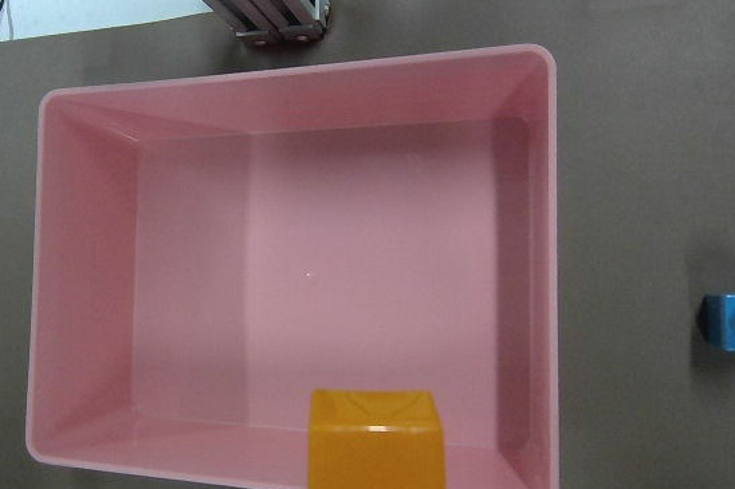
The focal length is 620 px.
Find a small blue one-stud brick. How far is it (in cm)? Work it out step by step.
Position in the image: (728, 311)
Endpoints: (727, 295), (727, 350)
Size in pixels = 350 - 295 = 55 px
Physical size ~ 3.0 cm
Distance from the camera = focal length * physical size / size in pixels = 620 * 3.0 / 55 = 33.8 cm
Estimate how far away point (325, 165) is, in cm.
45.6
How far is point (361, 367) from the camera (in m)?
0.438
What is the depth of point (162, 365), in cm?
48.7
